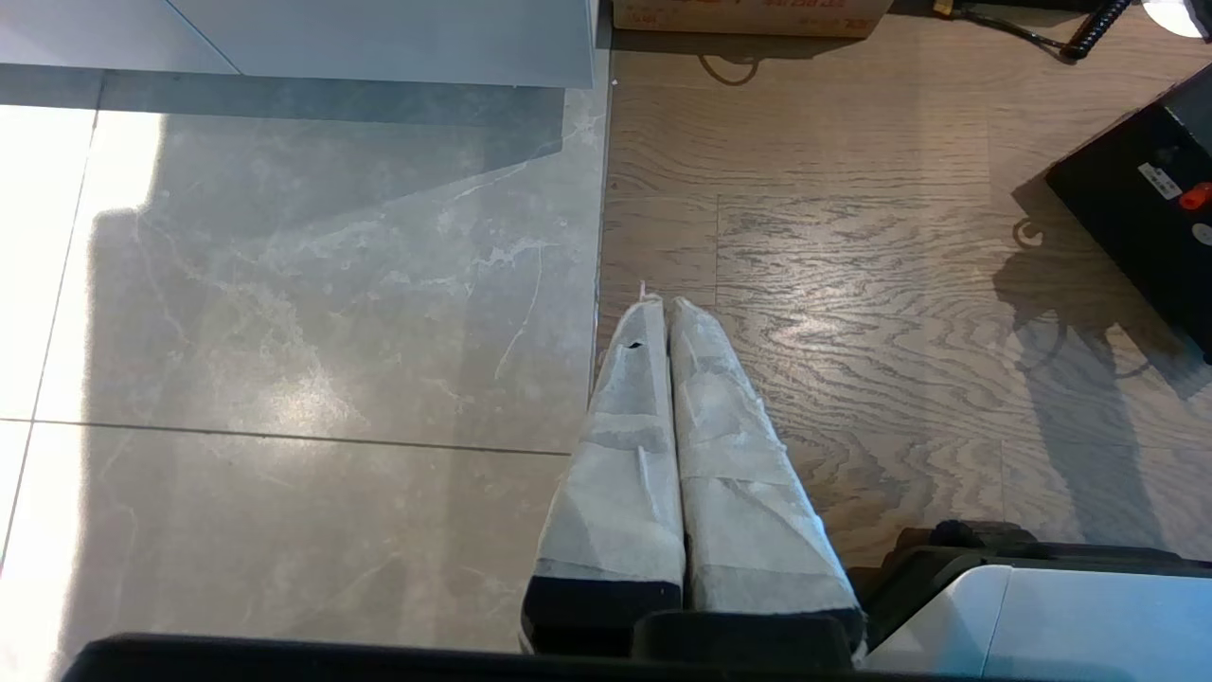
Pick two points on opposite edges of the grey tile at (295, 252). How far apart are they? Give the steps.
Physical span ≈ 60.4 cm
Edges: (74, 239), (595, 271)
Apparent span = sqrt((595 - 74)^2 + (271 - 239)^2) = 522 px
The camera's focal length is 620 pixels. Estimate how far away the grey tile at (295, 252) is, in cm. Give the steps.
Depth = focal length * physical span / apparent span = 620 * 60.4 / 522 = 71.7 cm
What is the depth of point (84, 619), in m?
0.643
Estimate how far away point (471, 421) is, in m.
0.652
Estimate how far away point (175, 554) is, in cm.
64.5
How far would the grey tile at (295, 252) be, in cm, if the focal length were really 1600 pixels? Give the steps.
Depth = focal length * physical span / apparent span = 1600 * 60.4 / 522 = 185.1 cm
